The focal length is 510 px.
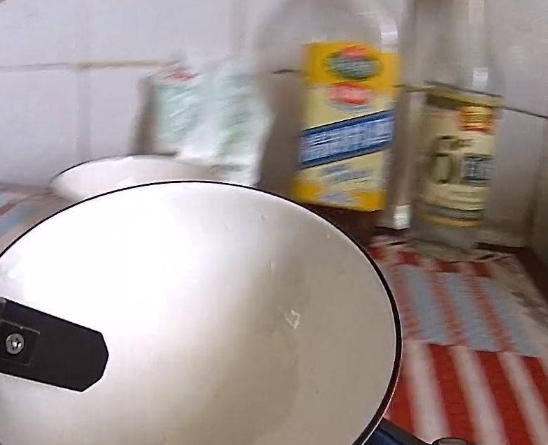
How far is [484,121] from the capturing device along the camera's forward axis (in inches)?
15.40

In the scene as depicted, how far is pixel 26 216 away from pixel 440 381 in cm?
36.3

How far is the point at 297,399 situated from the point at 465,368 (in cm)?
18.4

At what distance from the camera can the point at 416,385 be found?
0.263m

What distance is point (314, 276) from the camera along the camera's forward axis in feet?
0.508

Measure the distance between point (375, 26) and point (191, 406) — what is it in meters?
0.346

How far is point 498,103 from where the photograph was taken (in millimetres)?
395

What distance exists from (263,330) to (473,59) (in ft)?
1.089

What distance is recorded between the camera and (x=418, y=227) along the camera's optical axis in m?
0.436

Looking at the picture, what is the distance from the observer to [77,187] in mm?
364

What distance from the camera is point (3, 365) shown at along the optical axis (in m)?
0.096

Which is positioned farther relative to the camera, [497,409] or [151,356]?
[497,409]

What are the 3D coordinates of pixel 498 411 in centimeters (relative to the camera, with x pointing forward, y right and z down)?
(24.7, 12.4, 9.4)

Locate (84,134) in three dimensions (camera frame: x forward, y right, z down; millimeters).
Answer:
(497, -188, -93)

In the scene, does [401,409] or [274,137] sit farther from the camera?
[274,137]

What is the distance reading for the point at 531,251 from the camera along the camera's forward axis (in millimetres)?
480

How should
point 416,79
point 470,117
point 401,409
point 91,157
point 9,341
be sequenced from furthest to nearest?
point 91,157 → point 416,79 → point 470,117 → point 401,409 → point 9,341

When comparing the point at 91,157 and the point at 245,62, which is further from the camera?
the point at 91,157

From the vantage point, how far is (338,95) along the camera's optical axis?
1.301ft

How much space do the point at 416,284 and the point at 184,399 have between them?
10.63 inches

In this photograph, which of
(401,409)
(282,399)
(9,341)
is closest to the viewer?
(9,341)

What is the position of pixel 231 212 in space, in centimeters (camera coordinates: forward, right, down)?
(16.9, -1.4, -0.3)

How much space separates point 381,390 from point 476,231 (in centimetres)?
35.6
